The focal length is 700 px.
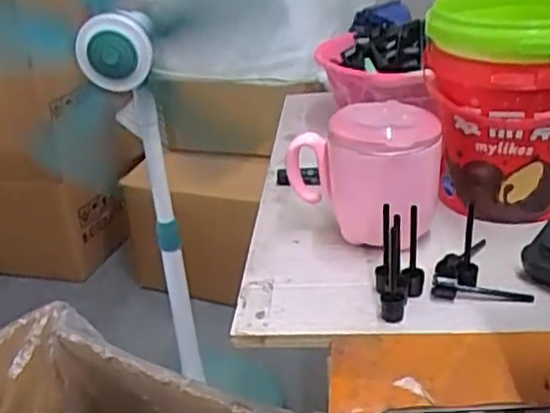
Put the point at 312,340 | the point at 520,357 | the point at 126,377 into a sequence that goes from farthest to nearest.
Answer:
1. the point at 126,377
2. the point at 312,340
3. the point at 520,357

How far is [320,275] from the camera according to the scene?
49.3 cm

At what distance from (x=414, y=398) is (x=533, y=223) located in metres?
0.213

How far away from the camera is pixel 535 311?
1.437ft

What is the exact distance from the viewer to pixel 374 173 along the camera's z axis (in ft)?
1.631

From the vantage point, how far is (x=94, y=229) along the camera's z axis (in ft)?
6.321

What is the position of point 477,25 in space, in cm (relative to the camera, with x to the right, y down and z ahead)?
(13.7, -12.2, 47.8)

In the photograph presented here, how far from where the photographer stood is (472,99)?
0.488 metres

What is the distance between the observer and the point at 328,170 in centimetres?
52.9

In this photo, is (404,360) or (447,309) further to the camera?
(447,309)

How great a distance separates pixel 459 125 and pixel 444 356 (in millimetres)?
187

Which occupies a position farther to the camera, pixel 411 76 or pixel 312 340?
pixel 411 76

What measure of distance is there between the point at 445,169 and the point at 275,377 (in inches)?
41.94

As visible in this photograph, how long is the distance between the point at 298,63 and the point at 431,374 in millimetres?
1288

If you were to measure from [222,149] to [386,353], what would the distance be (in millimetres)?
1350

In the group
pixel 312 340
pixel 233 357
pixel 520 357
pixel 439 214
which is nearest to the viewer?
pixel 520 357

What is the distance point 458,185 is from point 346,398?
0.781ft

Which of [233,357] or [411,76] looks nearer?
[411,76]

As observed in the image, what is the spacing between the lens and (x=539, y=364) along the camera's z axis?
38.4cm

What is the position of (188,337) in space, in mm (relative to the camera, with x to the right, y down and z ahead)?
(-159, 241, 1288)

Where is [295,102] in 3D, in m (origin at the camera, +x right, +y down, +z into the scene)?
(0.025, -0.125, 0.848)

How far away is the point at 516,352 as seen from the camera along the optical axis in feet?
1.296

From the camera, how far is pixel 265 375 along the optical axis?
1530mm
